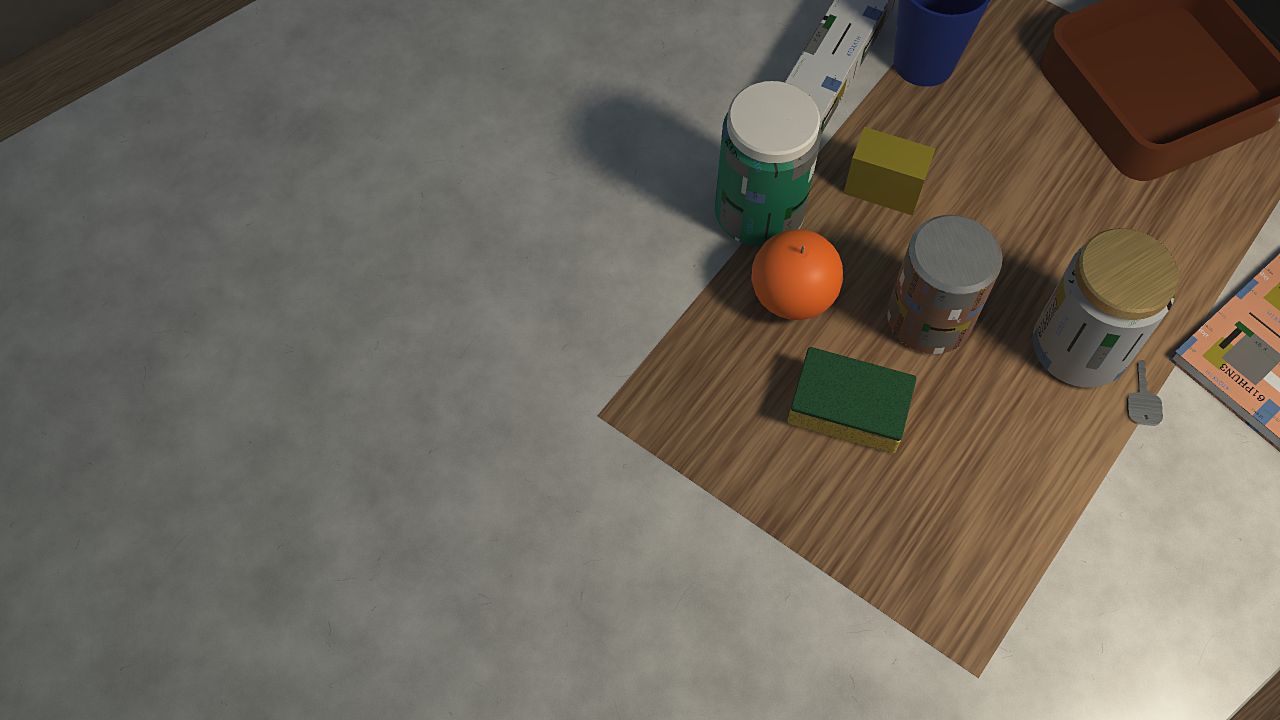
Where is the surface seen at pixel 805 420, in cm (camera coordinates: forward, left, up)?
(108.2, -13.5, -4.9)

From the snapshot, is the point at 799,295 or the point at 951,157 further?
the point at 951,157

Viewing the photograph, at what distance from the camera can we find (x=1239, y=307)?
113.6 centimetres

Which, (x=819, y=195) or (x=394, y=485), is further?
(x=819, y=195)

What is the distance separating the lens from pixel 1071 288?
3.388 feet

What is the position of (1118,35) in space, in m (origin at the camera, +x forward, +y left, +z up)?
(1.289, -0.466, 0.316)

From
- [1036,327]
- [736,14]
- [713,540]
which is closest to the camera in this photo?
[713,540]

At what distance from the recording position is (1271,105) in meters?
1.196

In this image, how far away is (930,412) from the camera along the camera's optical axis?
1104mm

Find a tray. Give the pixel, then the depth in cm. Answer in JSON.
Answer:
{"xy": [1164, 80], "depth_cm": 126.4}

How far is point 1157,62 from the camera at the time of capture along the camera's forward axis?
127.4cm

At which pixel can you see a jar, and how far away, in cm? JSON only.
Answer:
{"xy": [766, 161], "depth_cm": 106.5}

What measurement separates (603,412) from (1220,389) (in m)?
0.513

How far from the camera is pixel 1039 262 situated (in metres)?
1.173

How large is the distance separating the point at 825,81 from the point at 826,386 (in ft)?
1.019

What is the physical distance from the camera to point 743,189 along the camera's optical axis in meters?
1.104

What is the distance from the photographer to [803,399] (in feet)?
3.522

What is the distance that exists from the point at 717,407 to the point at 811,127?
0.793 feet

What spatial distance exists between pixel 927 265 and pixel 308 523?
532 mm
